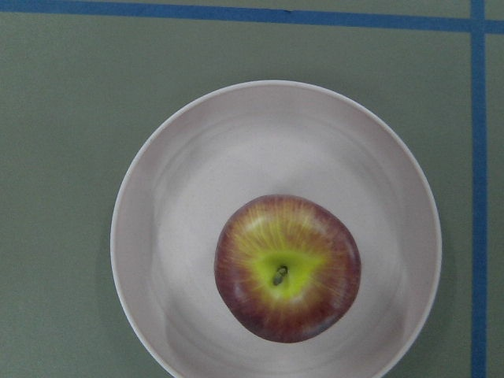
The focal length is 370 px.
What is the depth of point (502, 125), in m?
0.251
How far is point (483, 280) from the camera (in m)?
0.244
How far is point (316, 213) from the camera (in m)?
0.180
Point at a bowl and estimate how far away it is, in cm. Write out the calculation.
Location: (249, 141)
Edges: (111, 229), (439, 229)
Apparent size = 439 - 111 = 328 px
Real size ≈ 19.9 cm
Distance = focal length × real size / apparent size = 370 × 19.9 / 328 = 22.4 cm
